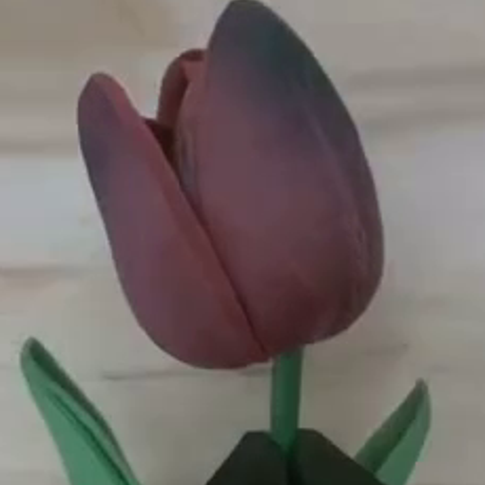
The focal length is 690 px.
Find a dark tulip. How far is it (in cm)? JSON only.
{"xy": [235, 188], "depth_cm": 9.5}
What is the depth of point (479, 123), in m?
0.135
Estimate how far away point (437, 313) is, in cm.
13.8
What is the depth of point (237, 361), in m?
0.103
